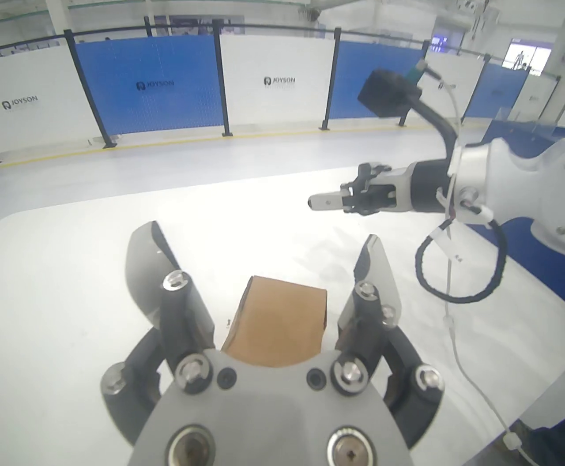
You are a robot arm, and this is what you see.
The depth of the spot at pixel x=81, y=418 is 19 centimeters.
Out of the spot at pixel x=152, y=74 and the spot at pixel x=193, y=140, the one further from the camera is the spot at pixel x=193, y=140.
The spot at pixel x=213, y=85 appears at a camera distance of 243 centimeters.
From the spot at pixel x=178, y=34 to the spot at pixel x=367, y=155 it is 243 centimeters.
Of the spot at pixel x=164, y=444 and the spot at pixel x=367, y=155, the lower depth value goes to the spot at pixel x=164, y=444.
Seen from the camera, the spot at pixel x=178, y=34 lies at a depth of 208 centimeters.
